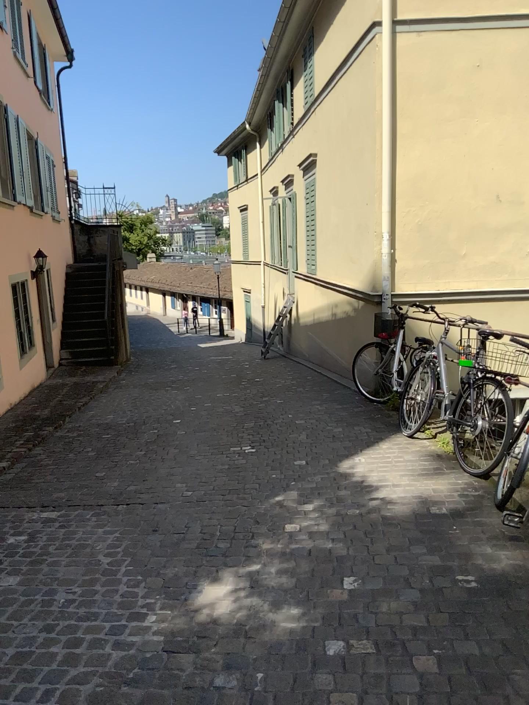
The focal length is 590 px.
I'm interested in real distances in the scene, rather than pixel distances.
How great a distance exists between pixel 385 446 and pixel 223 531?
6.64 feet

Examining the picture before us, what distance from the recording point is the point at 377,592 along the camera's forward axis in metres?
2.65

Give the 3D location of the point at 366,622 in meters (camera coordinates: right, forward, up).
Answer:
(0.42, 2.42, -1.12)

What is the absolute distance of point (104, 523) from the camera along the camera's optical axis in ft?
12.0

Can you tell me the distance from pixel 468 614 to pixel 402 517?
1.01 m

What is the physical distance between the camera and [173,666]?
7.25ft

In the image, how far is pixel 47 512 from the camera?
392cm

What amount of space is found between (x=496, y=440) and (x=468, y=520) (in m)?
1.24

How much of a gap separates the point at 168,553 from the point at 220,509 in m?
0.66

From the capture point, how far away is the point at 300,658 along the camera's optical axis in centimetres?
222

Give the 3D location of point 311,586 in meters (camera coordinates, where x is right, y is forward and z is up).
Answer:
(0.21, 2.74, -1.10)

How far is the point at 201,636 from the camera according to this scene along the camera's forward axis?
2393mm

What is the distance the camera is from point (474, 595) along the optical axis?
2582 millimetres

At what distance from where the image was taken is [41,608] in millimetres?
2682

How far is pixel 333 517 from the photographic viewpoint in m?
3.52

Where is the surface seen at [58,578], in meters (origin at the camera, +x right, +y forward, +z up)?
(-1.05, 2.96, -1.15)
